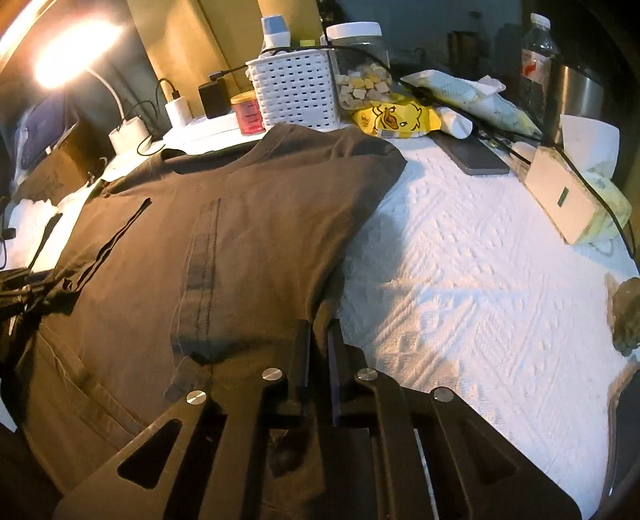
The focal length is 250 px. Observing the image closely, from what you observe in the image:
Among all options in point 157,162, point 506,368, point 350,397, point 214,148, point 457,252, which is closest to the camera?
point 350,397

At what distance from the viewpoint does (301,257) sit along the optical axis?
0.501ft

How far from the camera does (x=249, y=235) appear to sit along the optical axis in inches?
6.95

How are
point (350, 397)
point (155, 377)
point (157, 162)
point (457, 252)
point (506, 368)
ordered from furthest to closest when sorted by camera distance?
point (157, 162)
point (457, 252)
point (155, 377)
point (506, 368)
point (350, 397)

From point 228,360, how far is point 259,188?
0.150 meters

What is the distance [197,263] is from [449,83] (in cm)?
30.1

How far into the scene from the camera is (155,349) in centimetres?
13.0

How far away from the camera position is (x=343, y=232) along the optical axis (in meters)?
0.155

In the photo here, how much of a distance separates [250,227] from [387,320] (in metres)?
0.120

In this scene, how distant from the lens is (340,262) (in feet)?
0.493

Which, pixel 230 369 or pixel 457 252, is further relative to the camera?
pixel 457 252

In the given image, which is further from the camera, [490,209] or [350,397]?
[490,209]

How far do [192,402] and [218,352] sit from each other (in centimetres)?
6.8

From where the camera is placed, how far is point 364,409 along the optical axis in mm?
65

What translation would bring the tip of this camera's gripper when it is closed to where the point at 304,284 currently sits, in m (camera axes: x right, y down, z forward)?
(-0.007, -0.023, 0.011)

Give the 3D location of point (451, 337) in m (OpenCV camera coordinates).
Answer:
(0.073, 0.041, 0.114)

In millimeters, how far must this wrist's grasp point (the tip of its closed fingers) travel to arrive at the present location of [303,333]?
27

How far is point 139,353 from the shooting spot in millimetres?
130

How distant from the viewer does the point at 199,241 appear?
0.184 m

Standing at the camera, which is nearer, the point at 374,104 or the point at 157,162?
the point at 374,104

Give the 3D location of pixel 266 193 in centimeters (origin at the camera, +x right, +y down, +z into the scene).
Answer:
(-4.2, -5.8, 20.5)

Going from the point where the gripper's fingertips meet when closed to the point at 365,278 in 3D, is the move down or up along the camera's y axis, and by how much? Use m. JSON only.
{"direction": "up", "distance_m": 0.026}

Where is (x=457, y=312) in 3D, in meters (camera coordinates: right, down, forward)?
(0.081, 0.029, 0.122)

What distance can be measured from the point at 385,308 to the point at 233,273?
0.099 meters

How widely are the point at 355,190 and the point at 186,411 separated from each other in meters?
0.171

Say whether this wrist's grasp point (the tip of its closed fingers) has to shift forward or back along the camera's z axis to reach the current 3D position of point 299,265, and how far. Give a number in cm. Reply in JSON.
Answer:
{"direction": "forward", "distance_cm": 2.0}

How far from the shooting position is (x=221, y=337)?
0.423 ft
